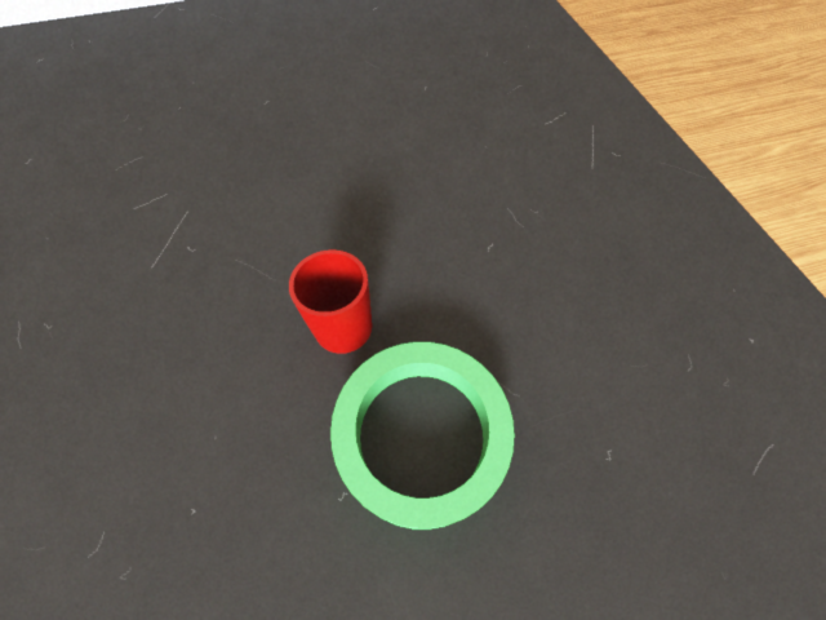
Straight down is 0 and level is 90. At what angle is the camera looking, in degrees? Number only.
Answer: 29
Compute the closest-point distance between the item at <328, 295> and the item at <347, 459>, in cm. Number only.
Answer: 1.9
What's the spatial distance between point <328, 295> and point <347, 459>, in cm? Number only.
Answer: 11.2
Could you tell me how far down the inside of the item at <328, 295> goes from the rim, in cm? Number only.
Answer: 5.6
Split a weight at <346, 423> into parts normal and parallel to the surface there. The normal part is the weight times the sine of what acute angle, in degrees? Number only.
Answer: 90
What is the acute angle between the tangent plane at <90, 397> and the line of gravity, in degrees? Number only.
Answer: 90
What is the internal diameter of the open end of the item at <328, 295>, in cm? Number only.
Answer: 4.0
